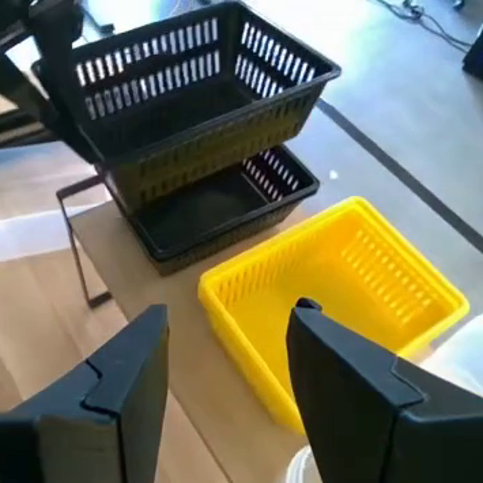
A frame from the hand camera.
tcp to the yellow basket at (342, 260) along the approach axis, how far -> ~24.9 cm
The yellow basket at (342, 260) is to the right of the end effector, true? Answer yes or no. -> yes
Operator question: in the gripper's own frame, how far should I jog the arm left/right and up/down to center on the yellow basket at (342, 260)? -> right 11.8 cm; down 8.5 cm
